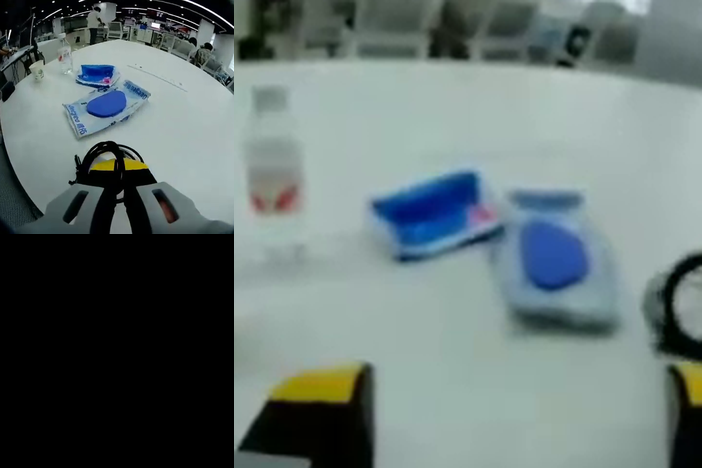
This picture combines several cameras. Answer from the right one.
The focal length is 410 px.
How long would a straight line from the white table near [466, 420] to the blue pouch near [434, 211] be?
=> about 23.7 centimeters
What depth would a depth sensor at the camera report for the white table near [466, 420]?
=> about 27.6 centimeters
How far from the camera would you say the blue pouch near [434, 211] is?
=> about 44.8 centimeters
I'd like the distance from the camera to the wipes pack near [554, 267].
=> about 41.3 centimeters
